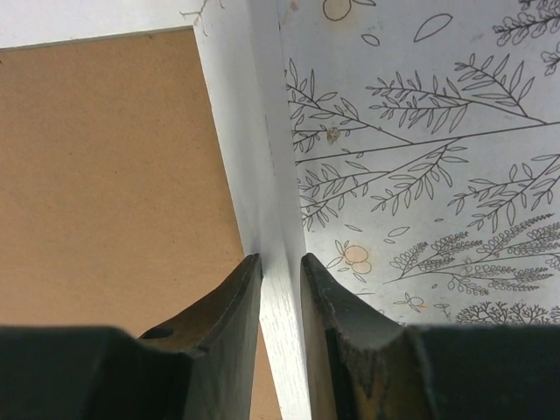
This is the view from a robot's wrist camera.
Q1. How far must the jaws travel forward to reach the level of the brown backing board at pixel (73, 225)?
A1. 1.1 inches.

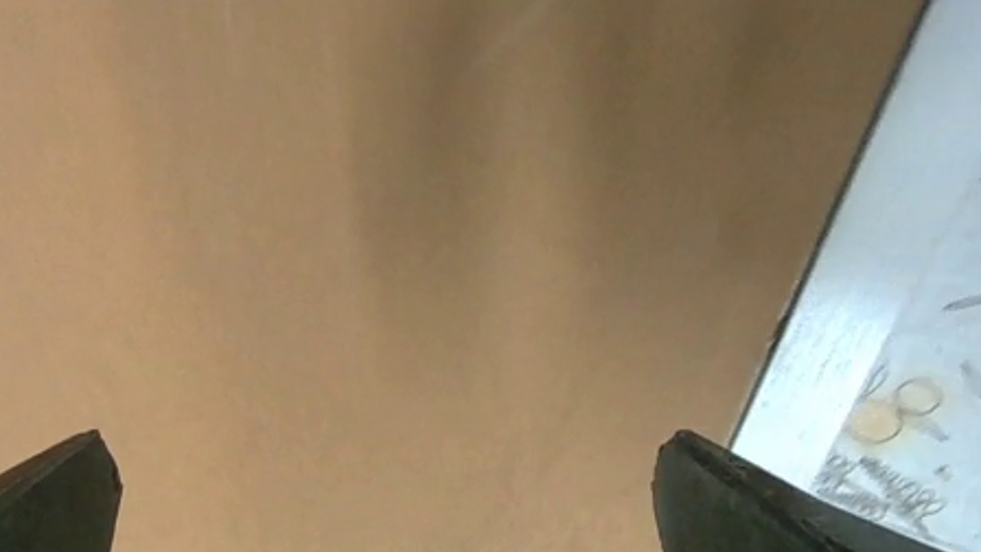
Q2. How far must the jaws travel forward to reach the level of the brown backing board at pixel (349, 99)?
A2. 3.9 inches.

